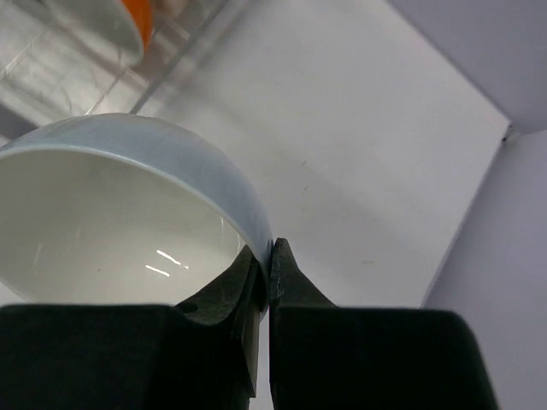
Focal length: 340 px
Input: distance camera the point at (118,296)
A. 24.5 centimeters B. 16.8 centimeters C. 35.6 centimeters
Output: B
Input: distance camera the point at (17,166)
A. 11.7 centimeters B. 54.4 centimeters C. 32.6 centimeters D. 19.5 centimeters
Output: A
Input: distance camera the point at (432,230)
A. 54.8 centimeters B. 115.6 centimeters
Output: A
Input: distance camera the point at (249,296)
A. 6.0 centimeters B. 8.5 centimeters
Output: B
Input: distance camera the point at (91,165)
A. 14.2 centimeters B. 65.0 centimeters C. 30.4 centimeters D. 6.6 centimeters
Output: A
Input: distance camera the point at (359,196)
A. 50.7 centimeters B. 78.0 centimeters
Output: A
